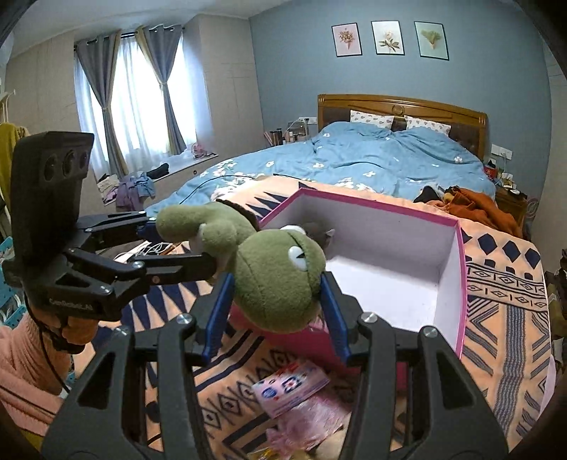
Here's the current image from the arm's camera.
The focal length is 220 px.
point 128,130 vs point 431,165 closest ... Point 431,165
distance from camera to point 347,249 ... 38.6 centimetres
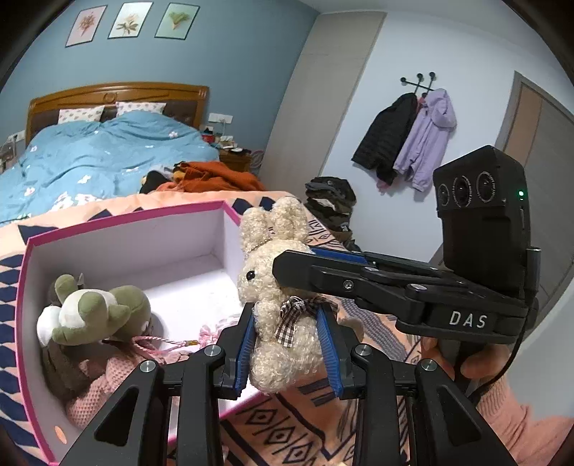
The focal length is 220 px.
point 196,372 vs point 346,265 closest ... Point 196,372
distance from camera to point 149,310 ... 20.2 centimetres
